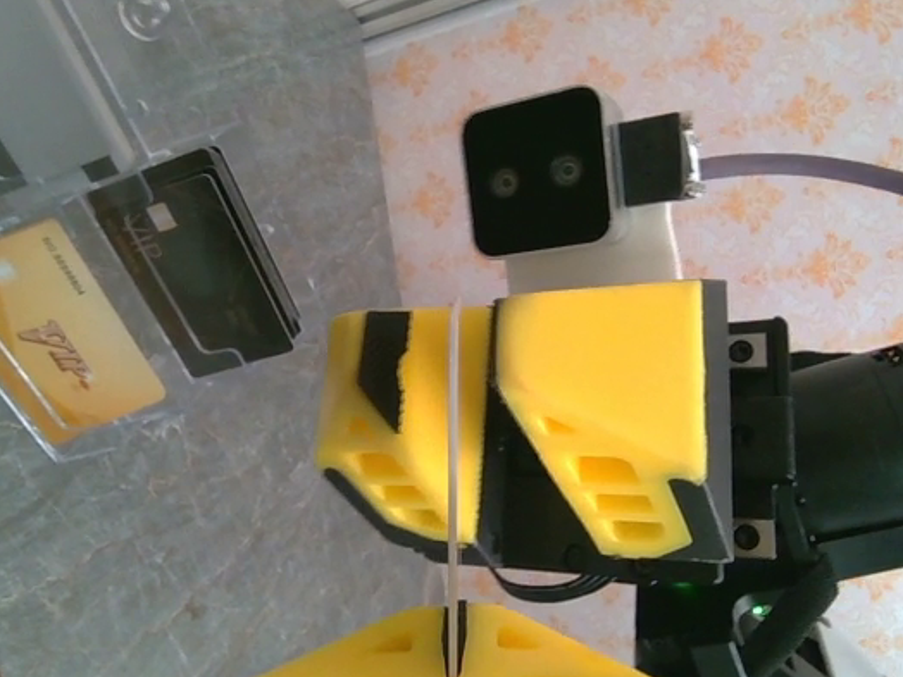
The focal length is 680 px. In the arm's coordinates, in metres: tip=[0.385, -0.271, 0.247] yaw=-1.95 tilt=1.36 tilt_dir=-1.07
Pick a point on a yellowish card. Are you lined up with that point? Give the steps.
Yellowish card: at (21, 295)
Where the gripper would land if it went straight down: left of the image
Offset right in the image ≈ 0.061 m
Offset up in the image ≈ 0.133 m
Image right, in the arm's axes = (cos(yaw), sin(yaw)) = (cos(-1.95), sin(-1.95)) = (-0.370, -0.929)
Image up, in the arm's axes = (-sin(yaw), cos(yaw)) = (0.929, -0.370)
Move = offset right * image right + offset up * image up = 0.061 * (-0.370, -0.929) + 0.133 * (0.929, -0.370) = (0.101, -0.106) m
New position = tip + move = (0.385, -0.271) + (0.101, -0.106) = (0.486, -0.377) m
Distance to move = sqrt(0.101^2 + (-0.106)^2) = 0.146 m
Lined up (within 0.02 m)? 0.146 >= 0.02, so no
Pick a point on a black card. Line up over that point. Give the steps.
Black card: at (178, 221)
Where the gripper would land if it went straight down: left of the image
Offset right in the image ≈ 0.084 m
Offset up in the image ≈ 0.171 m
Image right, in the arm's axes = (cos(yaw), sin(yaw)) = (cos(-1.95), sin(-1.95)) = (-0.370, -0.929)
Image up, in the arm's axes = (-sin(yaw), cos(yaw)) = (0.929, -0.370)
Move = offset right * image right + offset up * image up = 0.084 * (-0.370, -0.929) + 0.171 * (0.929, -0.370) = (0.128, -0.141) m
New position = tip + move = (0.385, -0.271) + (0.128, -0.141) = (0.513, -0.412) m
Distance to move = sqrt(0.128^2 + (-0.141)^2) = 0.190 m
Lined up before moving (within 0.02 m)? 0.190 >= 0.02, so no
